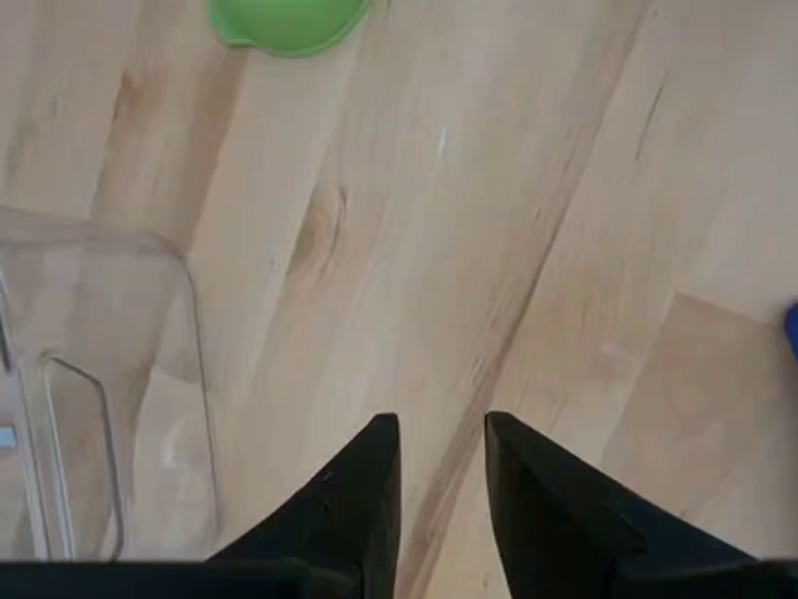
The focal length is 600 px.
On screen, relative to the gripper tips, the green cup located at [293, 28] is higher.
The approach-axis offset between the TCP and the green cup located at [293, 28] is 14.9 cm.
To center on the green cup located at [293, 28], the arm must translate left.
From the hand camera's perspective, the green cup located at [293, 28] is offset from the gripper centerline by 8.4 cm up.
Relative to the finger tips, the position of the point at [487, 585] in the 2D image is lower.
